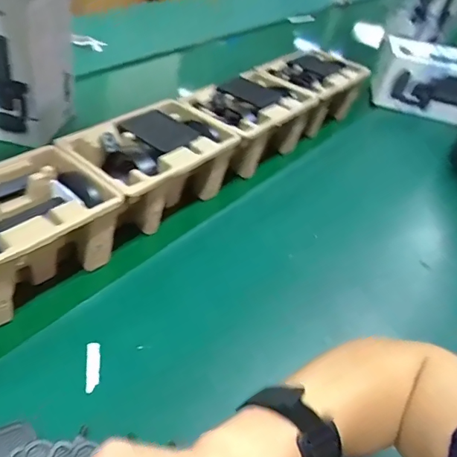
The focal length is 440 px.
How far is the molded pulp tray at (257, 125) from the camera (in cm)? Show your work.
Endpoints: (179, 100), (318, 103)
True span ≈ 24.7 cm
Apparent span = sqrt((318 - 179)^2 + (103 - 100)^2) = 139 px
Distance from the camera = focal length * true span / apparent span = 440 * 24.7 / 139 = 78.2 cm
